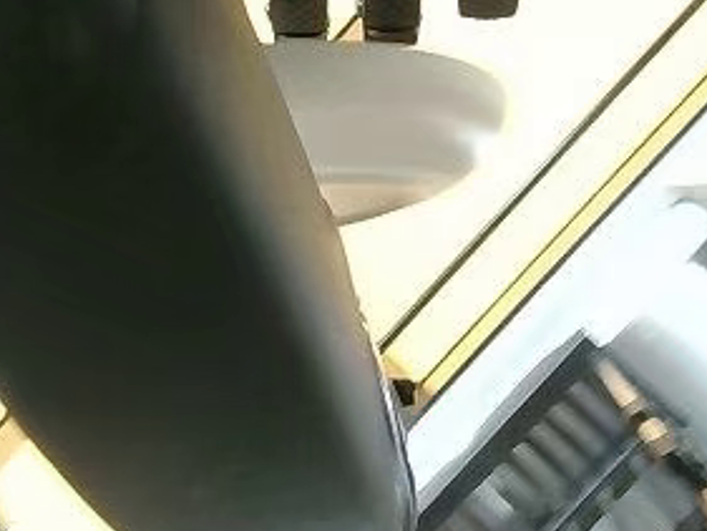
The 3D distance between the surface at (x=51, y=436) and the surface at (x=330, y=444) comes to 2.6cm.
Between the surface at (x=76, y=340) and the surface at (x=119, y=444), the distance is 1.3cm.
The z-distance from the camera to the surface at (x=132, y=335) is 6.2cm.
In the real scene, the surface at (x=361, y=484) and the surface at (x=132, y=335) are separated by 3.2cm, point to point.
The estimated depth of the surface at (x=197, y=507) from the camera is 7.6cm.
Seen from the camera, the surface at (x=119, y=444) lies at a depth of 6.9cm.
